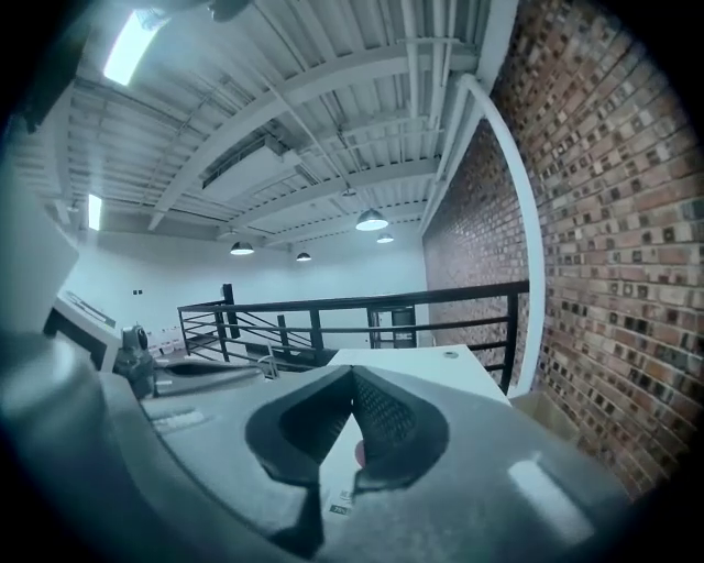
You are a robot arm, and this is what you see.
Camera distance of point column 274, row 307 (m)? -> 1.33 m
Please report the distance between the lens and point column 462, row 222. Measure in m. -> 2.01 m
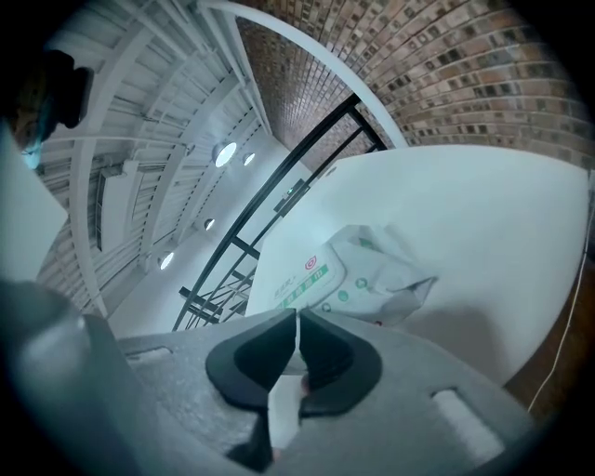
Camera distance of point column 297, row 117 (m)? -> 2.01 m
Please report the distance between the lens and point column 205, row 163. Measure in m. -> 3.55 m
